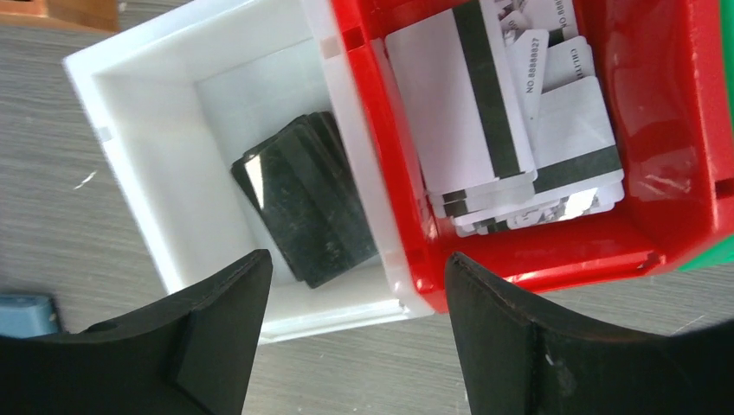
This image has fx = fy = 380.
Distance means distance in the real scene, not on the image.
The spot at (106, 254) and the spot at (708, 55) are 35.9 cm apart.
Along the camera's viewing axis, the spot at (285, 332) is 22.1 cm out.
The distance separating the spot at (58, 181) and the spot at (642, 245) is roughly 37.1 cm.
The segment joining the spot at (285, 332) and the spot at (646, 29) has a length of 22.4 cm.
The estimated depth of the spot at (708, 55) from the camera is 12.3 cm.
The camera depth at the spot at (395, 197) is 15.3 cm.
Between the spot at (642, 245) and the spot at (106, 254), the lens is nearest to the spot at (642, 245).
The spot at (58, 181) is at a depth of 27.2 cm.
